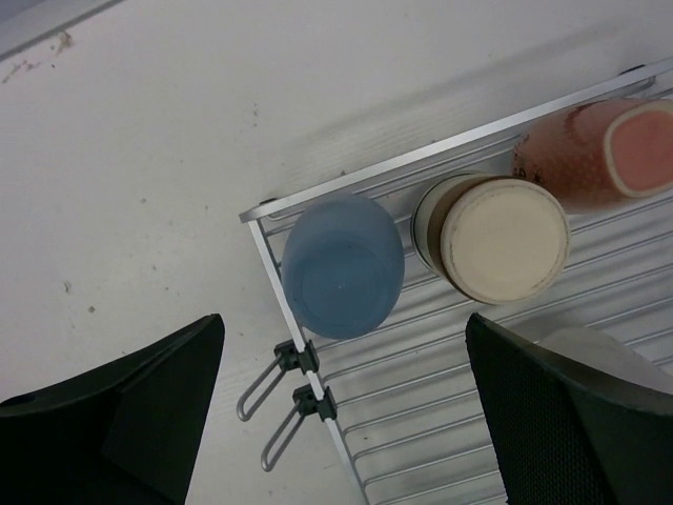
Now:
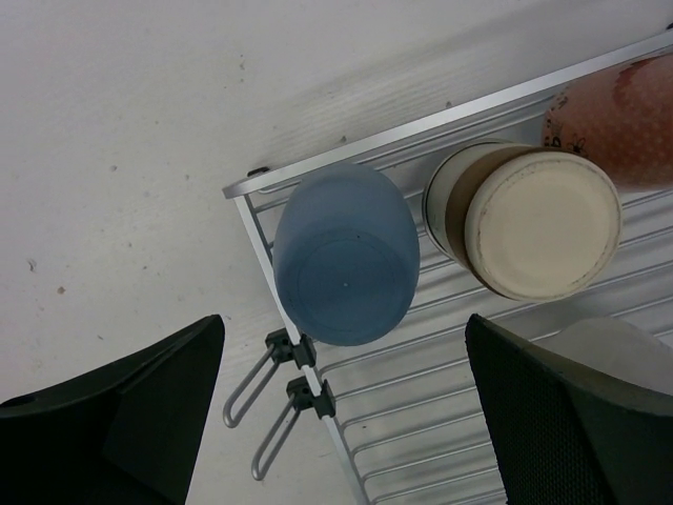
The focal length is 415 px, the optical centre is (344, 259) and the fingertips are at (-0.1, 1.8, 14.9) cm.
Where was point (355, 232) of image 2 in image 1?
[346, 243]
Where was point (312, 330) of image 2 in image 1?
[313, 326]
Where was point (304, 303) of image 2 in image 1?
[306, 303]
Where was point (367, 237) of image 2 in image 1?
[356, 246]
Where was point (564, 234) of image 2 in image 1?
[521, 245]
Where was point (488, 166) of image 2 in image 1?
[459, 191]
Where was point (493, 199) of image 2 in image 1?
[461, 217]
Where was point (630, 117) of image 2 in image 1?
[572, 150]
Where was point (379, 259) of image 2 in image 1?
[367, 263]
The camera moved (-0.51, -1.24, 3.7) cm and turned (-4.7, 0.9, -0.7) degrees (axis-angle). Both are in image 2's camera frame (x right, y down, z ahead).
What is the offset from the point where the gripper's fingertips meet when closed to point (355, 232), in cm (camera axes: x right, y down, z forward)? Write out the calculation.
In image 1: (346, 243)
Lens distortion: small
Without the rotation = (346, 243) rotated by (4.7, -0.9, 0.7) degrees = (340, 209)
Disparity in y = 209 - 232 = -23 px
Pixels from centre = 209 - 259 = -50 px
Depth = (focal length * move down - pixels from centre * move ahead) / disparity = (415 * (-1.24) - (-50) * 3.7) / (-23) = (-514.6 - (-185)) / (-23) = -329.6 / (-23) = 14.3 cm
Right of the camera = (x - centre x) * depth / focal length = (355 - 344) * 14.3 / 415 = 0.4 cm
Down from the camera = (y - centre y) * depth / focal length = (232 - 259) * 14.3 / 415 = -0.9 cm
From the fingertips = (right, down, depth) - fingertips = (0.4, -0.9, 14.3) - (-0.1, 1.8, 14.9) = (0.5, -2.7, -0.6) cm
If I closed now, would that point be between the fingertips? no
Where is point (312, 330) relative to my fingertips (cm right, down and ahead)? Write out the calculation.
In image 1: (313, 326)
Lens distortion: small
Without the rotation = (313, 326) rotated by (4.7, -0.9, 0.7) degrees = (306, 291)
Disparity in y = 291 - 330 = -39 px
Pixels from centre = 291 - 259 = 32 px
Depth = (focal length * move down - pixels from centre * move ahead) / disparity = (415 * (-1.24) - 32 * 3.7) / (-39) = (-514.6 - 118.4) / (-39) = -633 / (-39) = 16.2 cm
Right of the camera = (x - centre x) * depth / focal length = (312 - 344) * 16.2 / 415 = -1.2 cm
Down from the camera = (y - centre y) * depth / focal length = (330 - 259) * 16.2 / 415 = 2.8 cm
From the fingertips = (right, down, depth) - fingertips = (-1.2, 2.8, 16.2) - (-0.1, 1.8, 14.9) = (-1.1, 1.0, 1.3) cm
If I closed now, would that point be between the fingertips? maybe
